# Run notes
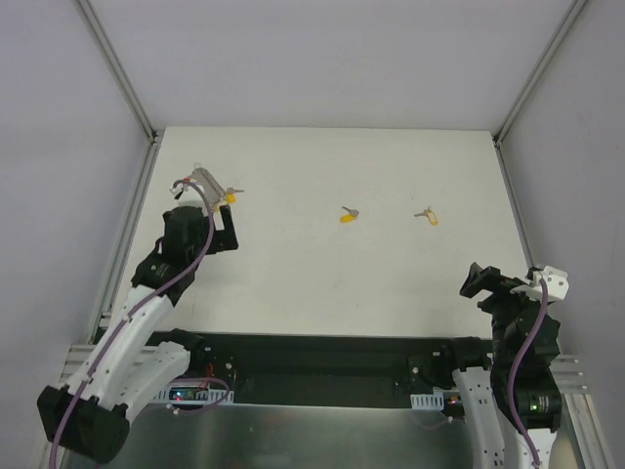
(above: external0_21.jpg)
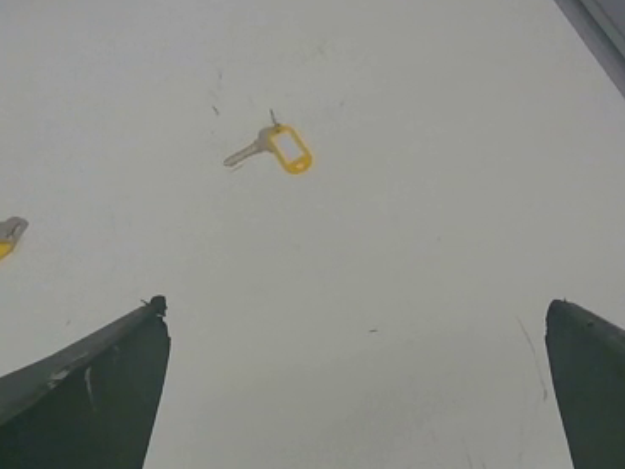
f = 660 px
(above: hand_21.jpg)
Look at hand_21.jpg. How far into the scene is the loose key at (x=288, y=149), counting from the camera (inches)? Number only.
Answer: 19.7
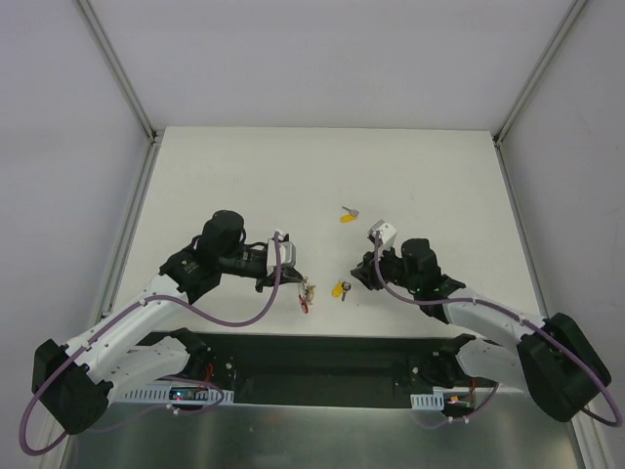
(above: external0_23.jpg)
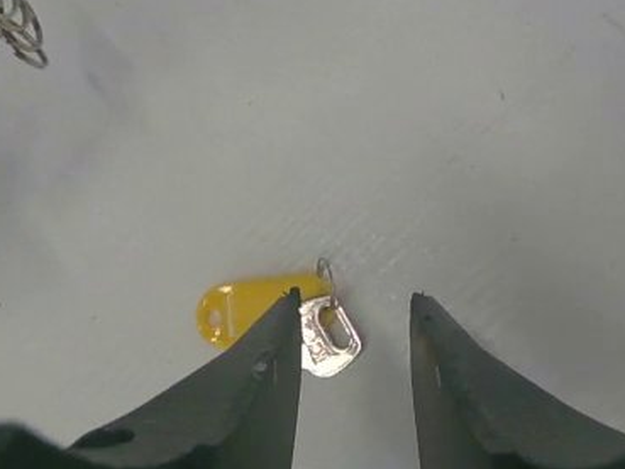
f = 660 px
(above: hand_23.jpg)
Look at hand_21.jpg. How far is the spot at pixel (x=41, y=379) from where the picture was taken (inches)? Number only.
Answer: 3.9
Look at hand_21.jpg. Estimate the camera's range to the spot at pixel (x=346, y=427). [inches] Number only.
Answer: 14.8
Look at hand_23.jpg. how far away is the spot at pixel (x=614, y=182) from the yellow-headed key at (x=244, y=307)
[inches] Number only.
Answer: 4.7
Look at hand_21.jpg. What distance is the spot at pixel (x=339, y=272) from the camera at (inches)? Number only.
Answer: 17.0
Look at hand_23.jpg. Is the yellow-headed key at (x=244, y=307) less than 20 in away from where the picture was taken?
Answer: Yes
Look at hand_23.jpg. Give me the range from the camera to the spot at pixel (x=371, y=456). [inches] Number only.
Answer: 7.7
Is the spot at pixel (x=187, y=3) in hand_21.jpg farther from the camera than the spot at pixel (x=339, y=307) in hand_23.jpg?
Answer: Yes
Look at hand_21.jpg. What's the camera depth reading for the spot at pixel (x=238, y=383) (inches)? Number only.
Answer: 16.1
